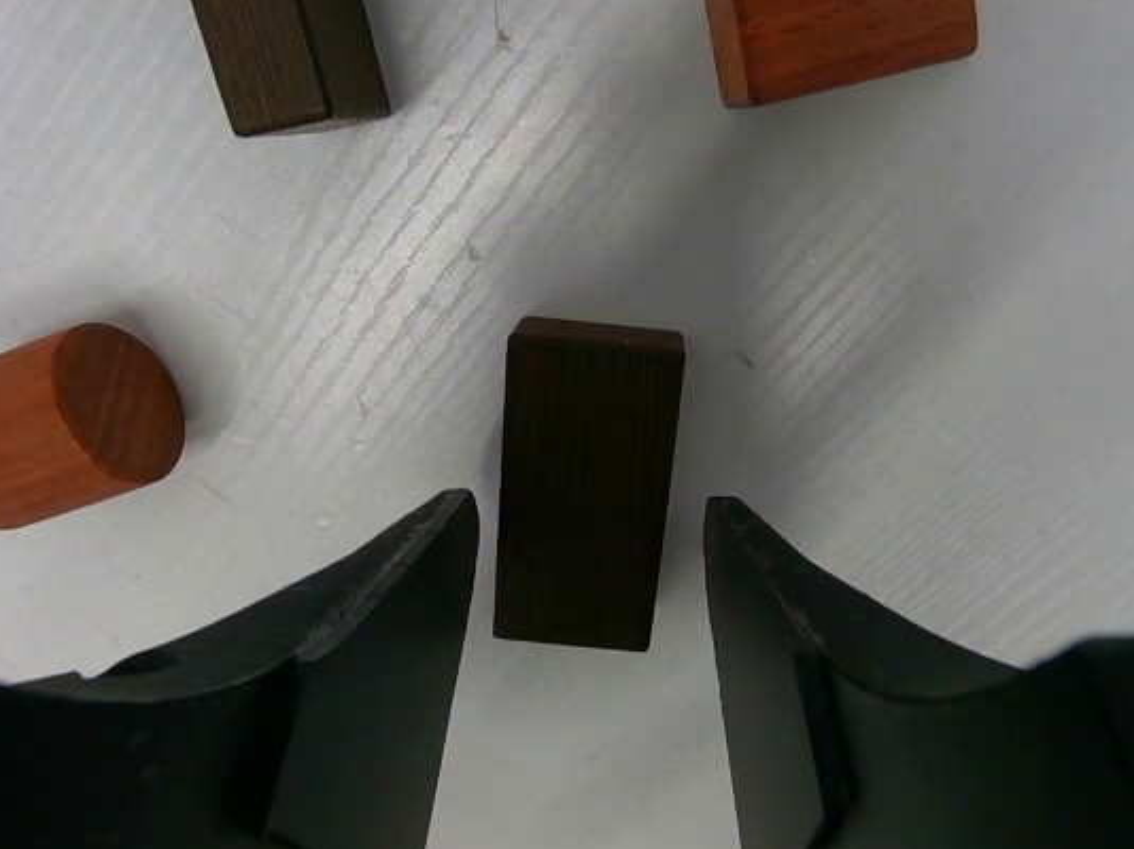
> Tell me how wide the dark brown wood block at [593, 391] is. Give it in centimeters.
2.8 cm
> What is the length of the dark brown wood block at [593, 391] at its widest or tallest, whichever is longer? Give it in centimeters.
5.8 cm
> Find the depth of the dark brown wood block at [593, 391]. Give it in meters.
0.136 m
